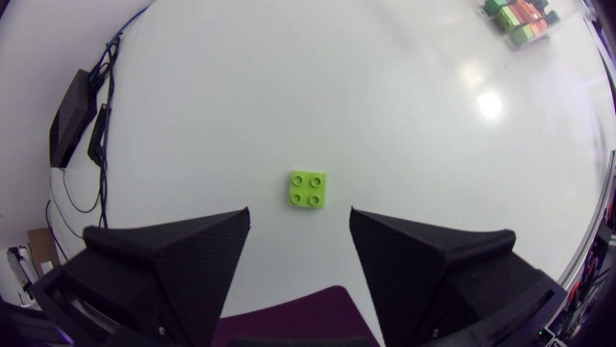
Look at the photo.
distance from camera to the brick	202 mm.
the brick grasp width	34 mm.
